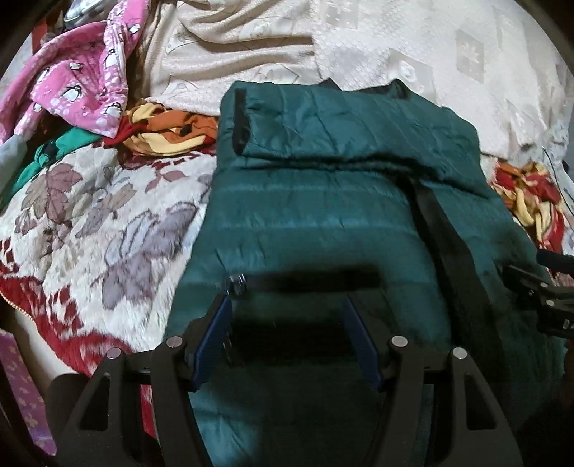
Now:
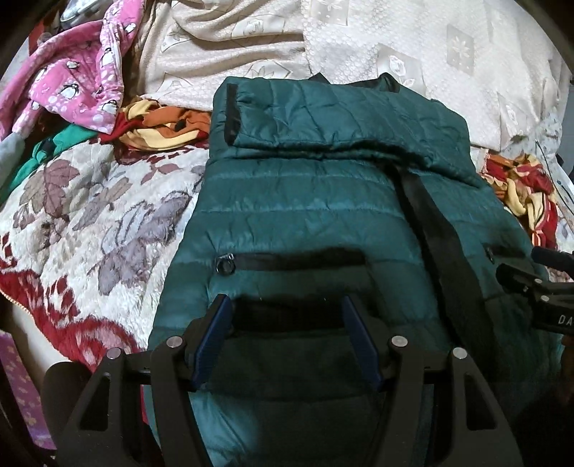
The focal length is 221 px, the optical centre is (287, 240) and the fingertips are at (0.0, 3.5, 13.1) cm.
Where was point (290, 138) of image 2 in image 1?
[302, 149]
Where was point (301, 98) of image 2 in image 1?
[312, 105]
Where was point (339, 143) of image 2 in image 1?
[352, 155]
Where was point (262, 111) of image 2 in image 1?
[272, 119]
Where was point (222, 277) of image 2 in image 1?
[232, 298]
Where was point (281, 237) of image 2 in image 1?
[293, 257]
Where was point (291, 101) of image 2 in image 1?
[302, 108]
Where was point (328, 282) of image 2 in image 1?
[341, 303]
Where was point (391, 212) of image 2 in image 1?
[406, 229]
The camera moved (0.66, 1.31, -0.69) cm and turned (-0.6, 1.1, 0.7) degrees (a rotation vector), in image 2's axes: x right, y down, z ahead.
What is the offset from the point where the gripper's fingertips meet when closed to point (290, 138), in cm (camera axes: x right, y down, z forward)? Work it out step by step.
Match in image 1: (302, 149)
Lens distortion: small
Corrected for the turn = (302, 149) rotated by (0.6, -1.1, -0.7) degrees = (297, 146)
Parallax in y = 146 − 138 = 8 px, too small to triangulate
Depth by eye ≈ 22.1 cm
Right of the camera ≈ 0.3 cm
Down from the camera ≈ -11.0 cm
From the fingertips = (right, down, depth) − fingertips = (0.3, -11.0, 22.1) − (0.0, 3.5, 13.1) = (0.3, -14.5, 9.0) cm
Between the fingers? no
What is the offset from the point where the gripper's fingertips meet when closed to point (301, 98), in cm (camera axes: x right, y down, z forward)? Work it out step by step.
Match in image 1: (312, 105)
Lens distortion: too large to triangulate
Depth by eye ≈ 25.0 cm
Right of the camera ≈ 2.0 cm
Down from the camera ≈ -18.9 cm
From the fingertips = (right, down, depth) − fingertips = (2.0, -18.9, 25.0) − (0.0, 3.5, 13.1) = (2.0, -22.4, 11.9) cm
Between the fingers? no
